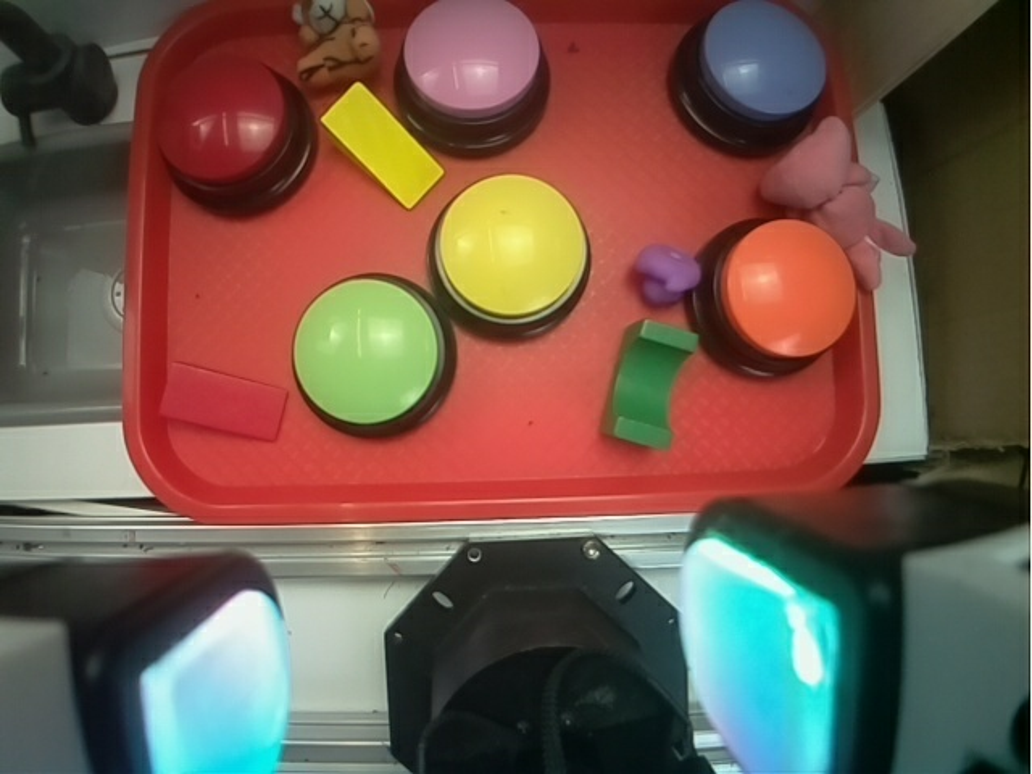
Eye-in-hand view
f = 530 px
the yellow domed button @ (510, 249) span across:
7.7 centimetres
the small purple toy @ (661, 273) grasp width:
3.1 centimetres
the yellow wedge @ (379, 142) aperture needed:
3.0 centimetres
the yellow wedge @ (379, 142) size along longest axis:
6.6 centimetres
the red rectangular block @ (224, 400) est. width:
3.0 centimetres
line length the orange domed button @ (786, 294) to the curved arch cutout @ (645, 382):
8.1 centimetres
